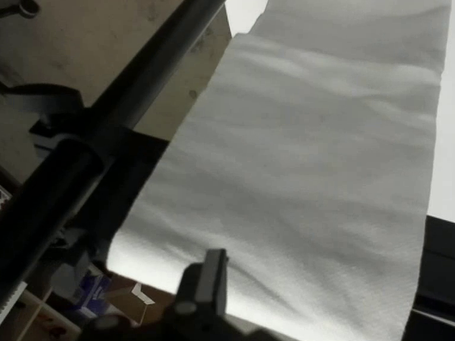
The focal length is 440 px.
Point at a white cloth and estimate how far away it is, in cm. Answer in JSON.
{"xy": [309, 167], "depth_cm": 24.4}
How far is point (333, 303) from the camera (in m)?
0.200
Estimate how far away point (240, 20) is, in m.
0.585
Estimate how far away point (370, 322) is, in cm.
19.6
